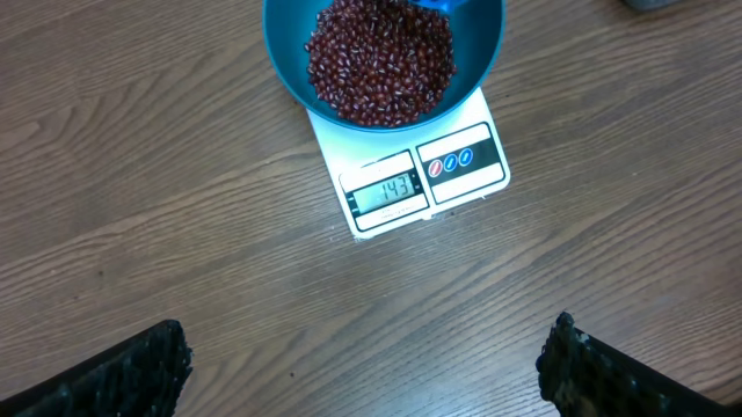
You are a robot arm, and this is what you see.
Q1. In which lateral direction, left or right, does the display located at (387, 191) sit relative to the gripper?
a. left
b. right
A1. b

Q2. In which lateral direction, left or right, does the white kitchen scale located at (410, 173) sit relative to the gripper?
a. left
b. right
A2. b

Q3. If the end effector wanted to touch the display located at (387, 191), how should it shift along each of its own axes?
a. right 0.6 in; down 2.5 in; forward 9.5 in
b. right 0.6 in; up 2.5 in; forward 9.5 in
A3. a

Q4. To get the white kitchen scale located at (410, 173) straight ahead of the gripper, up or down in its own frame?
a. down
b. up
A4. a

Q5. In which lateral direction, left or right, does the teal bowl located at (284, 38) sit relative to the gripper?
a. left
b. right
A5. a

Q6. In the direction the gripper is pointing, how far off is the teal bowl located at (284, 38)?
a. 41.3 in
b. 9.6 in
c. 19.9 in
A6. b

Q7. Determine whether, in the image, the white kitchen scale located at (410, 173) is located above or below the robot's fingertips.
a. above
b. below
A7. a

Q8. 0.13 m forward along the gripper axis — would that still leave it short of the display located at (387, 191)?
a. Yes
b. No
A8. a

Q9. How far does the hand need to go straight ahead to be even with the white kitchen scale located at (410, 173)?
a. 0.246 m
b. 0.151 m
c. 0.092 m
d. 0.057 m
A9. a

